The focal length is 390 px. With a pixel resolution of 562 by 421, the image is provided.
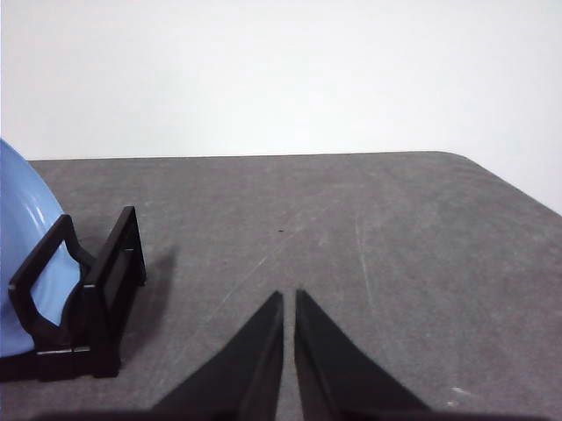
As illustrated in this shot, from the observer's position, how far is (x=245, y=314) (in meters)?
0.340

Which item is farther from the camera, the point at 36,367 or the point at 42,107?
the point at 42,107

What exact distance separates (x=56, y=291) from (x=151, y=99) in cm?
43.9

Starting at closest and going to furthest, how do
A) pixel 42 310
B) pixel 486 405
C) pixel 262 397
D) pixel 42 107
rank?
pixel 262 397
pixel 486 405
pixel 42 310
pixel 42 107

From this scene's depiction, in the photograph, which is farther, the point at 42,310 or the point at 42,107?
the point at 42,107

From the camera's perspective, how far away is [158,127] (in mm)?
695

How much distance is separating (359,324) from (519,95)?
2.092 feet

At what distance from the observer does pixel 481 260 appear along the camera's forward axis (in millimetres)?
424

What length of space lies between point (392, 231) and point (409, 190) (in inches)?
5.64

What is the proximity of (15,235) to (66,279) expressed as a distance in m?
0.063

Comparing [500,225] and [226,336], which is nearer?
[226,336]

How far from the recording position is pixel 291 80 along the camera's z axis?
27.07 inches

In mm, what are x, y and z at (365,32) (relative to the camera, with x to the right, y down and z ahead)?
(131, -298, 671)

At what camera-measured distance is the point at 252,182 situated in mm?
609

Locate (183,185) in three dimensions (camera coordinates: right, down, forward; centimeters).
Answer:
(-15.6, -3.6, 59.6)

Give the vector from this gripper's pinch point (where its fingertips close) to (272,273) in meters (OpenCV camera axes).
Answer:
(-0.016, 0.034, 0.272)

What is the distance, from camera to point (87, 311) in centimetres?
25.4

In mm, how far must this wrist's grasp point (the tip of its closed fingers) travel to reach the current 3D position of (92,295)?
179

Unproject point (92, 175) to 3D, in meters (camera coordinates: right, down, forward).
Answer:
(-0.305, -0.052, 0.621)

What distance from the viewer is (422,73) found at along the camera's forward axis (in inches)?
27.92

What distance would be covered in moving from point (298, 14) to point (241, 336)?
65.5 cm

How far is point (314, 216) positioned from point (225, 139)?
28.8 centimetres

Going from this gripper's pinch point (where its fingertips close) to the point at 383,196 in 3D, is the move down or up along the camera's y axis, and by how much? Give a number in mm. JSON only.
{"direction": "up", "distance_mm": 48}

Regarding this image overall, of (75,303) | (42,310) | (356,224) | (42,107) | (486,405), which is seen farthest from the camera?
(42,107)

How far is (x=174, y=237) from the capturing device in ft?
1.493

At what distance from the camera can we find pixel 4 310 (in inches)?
11.46

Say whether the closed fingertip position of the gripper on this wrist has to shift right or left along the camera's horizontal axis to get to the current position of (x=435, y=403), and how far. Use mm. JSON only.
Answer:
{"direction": "right", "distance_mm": 97}
